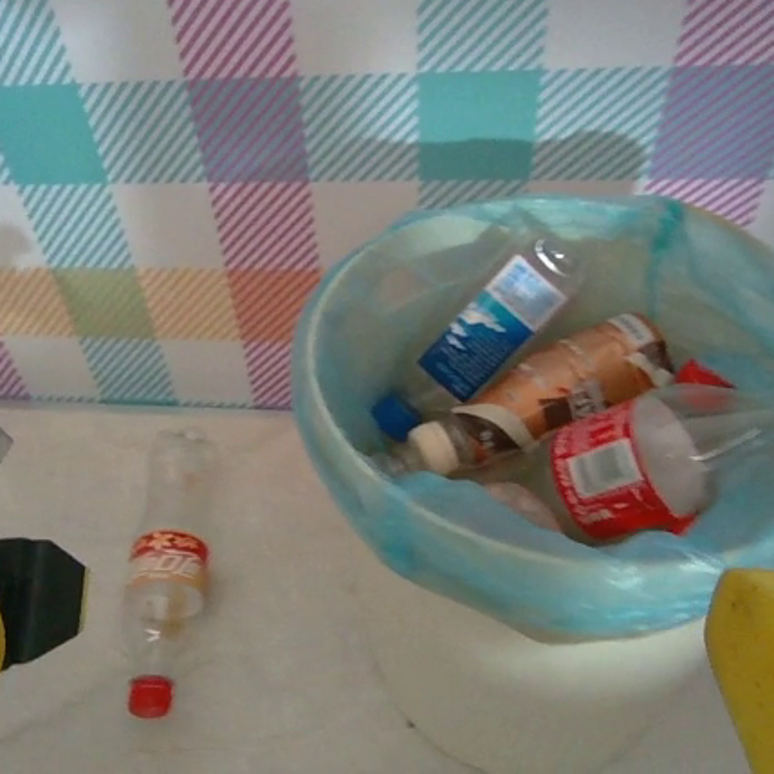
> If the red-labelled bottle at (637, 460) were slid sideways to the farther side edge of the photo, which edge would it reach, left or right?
left
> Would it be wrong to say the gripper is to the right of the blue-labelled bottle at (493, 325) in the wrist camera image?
yes
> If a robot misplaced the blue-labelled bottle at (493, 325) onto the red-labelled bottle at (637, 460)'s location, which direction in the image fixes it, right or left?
left
